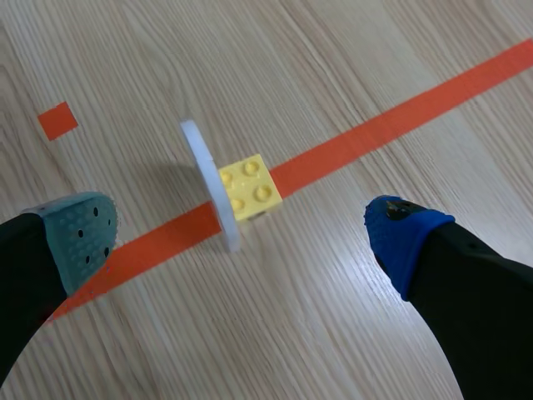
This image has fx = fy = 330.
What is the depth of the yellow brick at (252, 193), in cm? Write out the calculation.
True size ≈ 3.3 cm
Edges: (240, 161), (260, 212)
Apparent size = √((260 - 240)² + (212 - 161)²) = 55 px
Depth = focal length × true size / apparent size = 330 × 3.3 / 55 = 19.8 cm
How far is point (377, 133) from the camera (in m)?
0.228
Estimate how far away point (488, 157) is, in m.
0.229
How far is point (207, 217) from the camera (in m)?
0.205
